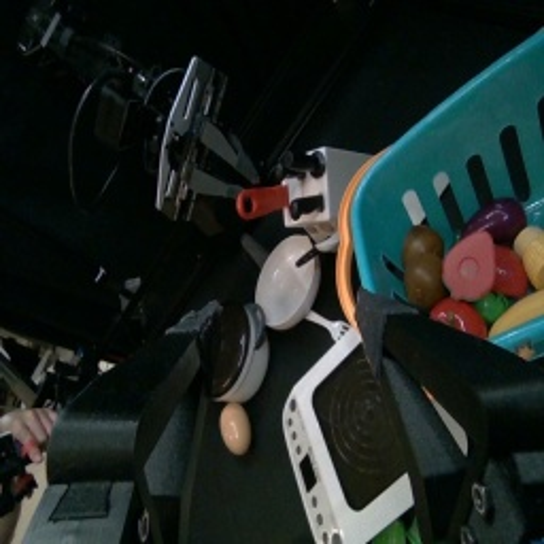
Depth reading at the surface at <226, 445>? 45.7 cm.
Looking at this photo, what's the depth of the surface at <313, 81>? 63.4 cm.
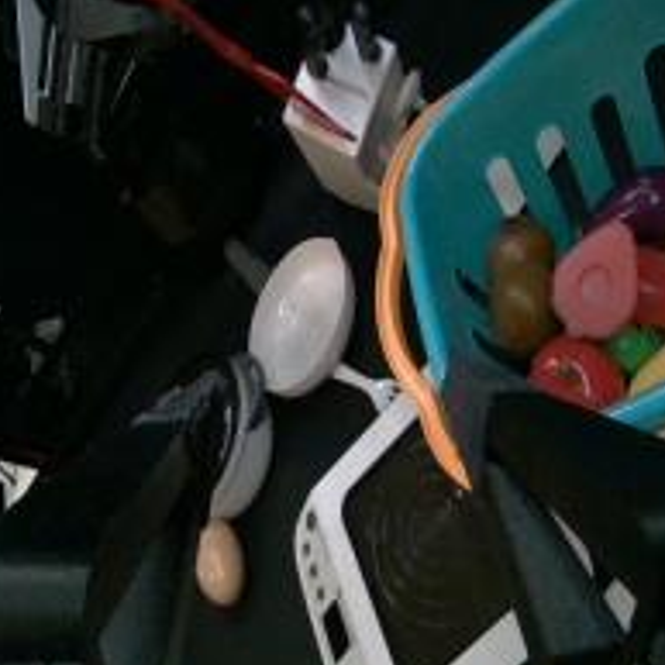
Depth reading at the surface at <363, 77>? 38.2 cm.
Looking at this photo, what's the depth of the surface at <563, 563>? 11.2 cm.
